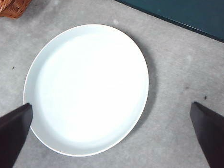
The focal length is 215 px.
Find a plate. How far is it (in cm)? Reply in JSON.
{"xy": [86, 89], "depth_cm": 31.2}
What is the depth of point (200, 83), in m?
0.276
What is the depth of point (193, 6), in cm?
31.2
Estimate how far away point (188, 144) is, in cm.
25.6
